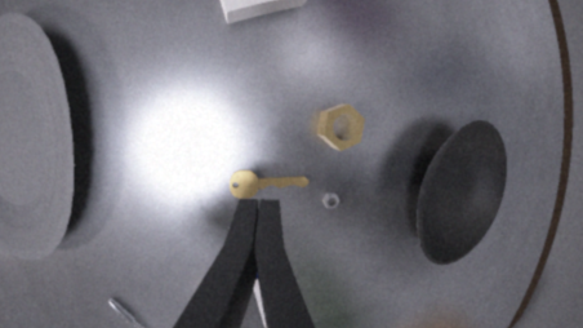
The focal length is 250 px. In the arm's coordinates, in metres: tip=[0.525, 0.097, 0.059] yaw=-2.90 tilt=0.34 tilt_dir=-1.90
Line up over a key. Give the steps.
Key: at (257, 184)
Spot straight below the gripper: (253, 191)
Gap right in the image ≈ 0.002 m
Gap up in the image ≈ 0.005 m
Image right, in the arm's axes = (cos(yaw), sin(yaw)) = (cos(-2.90), sin(-2.90)) = (-0.971, -0.239)
Image up, in the arm's axes = (-sin(yaw), cos(yaw)) = (0.239, -0.971)
Move = gap right × image right + gap up × image up = 0.002 × (-0.971, -0.239) + 0.005 × (0.239, -0.971) = (-0.001, -0.005) m
Goal = tip + move = (0.525, 0.097) + (-0.001, -0.005) = (0.524, 0.092) m
Length of the move = √((-0.001)² + (-0.005)²) = 0.005 m
Lined up to begin with (within 0.02 m)? 0.005 < 0.02, so yes
